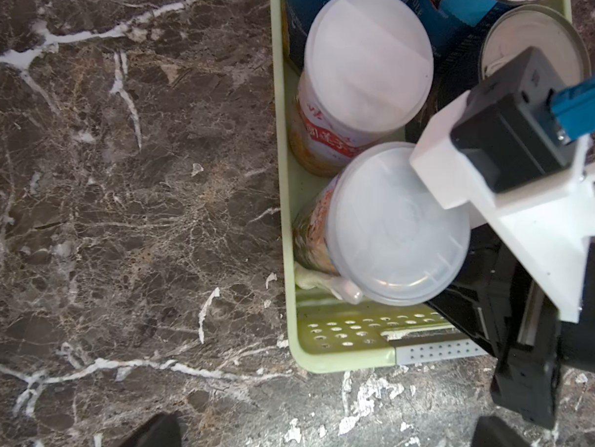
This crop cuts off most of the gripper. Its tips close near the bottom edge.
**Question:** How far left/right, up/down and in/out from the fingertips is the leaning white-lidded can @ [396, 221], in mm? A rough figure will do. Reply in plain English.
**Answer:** About 30 mm right, 34 mm up and 67 mm forward.

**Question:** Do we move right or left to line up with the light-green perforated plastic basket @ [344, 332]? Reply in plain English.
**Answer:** Right, that's it.

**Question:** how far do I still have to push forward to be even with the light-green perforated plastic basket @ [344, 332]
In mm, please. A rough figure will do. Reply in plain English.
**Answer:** 122 mm along the approach axis.

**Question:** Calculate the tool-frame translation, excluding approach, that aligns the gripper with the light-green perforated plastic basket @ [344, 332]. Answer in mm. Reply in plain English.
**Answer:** The in-plane displacement from the gripper axis to the light-green perforated plastic basket @ [344, 332] amounts to 14 mm right and 70 mm down.

